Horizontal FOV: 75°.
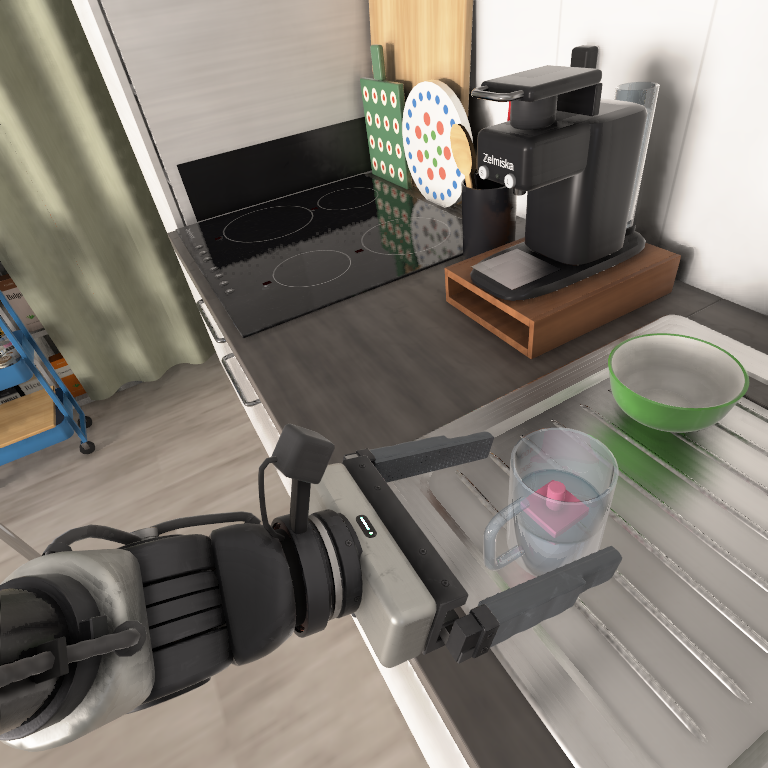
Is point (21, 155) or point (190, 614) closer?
point (190, 614)

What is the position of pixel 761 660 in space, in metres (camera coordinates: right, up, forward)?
(0.279, -0.204, 0.371)

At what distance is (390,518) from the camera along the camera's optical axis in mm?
322

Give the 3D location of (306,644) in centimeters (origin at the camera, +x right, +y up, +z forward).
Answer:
(-20.4, -68.5, 132.1)

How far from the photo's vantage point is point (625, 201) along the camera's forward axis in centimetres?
66.1

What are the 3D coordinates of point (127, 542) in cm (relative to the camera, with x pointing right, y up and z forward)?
(-13.1, -8.1, 25.7)

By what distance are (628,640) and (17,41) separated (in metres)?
2.18

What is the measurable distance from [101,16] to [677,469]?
1250mm

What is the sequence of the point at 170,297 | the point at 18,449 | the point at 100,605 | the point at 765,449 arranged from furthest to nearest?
1. the point at 170,297
2. the point at 18,449
3. the point at 765,449
4. the point at 100,605

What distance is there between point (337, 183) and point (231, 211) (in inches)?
11.32

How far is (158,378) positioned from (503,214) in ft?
6.32

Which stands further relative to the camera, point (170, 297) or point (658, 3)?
point (170, 297)

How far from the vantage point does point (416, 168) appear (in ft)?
3.81

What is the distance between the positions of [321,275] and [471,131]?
0.47 m

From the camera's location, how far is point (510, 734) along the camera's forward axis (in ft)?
1.15

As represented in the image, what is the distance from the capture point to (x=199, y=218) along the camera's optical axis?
124.1 cm

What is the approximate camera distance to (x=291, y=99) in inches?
47.51

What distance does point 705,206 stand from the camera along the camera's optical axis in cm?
69.7

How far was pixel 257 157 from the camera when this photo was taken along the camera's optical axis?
1.23 meters

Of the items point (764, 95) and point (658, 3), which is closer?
point (764, 95)

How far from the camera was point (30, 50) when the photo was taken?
5.204 ft

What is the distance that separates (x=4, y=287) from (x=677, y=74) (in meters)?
2.23

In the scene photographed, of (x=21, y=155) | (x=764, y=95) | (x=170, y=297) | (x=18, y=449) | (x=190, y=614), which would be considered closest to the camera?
(x=190, y=614)
